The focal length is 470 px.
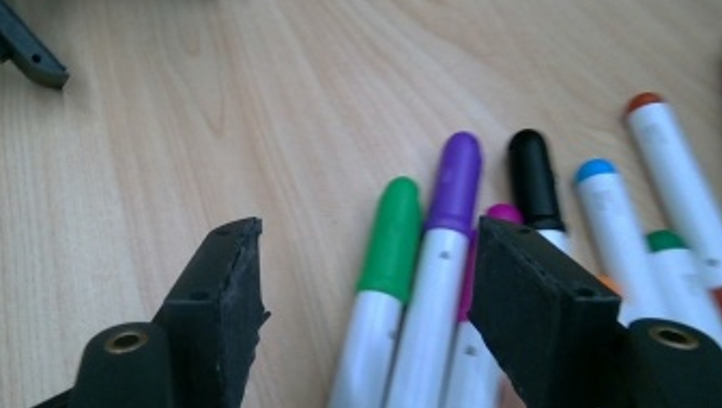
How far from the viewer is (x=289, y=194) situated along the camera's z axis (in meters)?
0.18

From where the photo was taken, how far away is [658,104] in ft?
0.66

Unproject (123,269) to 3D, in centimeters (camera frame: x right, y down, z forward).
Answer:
(-8.1, 2.2, 15.3)

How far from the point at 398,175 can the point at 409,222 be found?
0.105 ft

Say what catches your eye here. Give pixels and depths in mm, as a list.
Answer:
- purple marker (452, 192): 167 mm
- black-capped marker (531, 172): 176 mm
- green marker (392, 237): 156 mm

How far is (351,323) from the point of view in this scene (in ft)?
0.47

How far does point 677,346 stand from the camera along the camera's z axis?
65 millimetres

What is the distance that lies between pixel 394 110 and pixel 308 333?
104 mm

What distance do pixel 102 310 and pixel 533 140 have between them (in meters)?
0.17

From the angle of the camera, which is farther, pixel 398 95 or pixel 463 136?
pixel 398 95

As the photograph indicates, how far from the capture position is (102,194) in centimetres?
16.7

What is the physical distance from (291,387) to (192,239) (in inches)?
2.45

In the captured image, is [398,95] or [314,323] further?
[398,95]

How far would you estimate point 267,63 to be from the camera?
211mm

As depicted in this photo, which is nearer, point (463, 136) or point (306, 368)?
point (306, 368)

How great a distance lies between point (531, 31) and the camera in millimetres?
242

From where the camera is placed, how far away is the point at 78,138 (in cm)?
17.9

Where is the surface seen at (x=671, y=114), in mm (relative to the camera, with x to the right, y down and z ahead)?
(126, -36, 200)
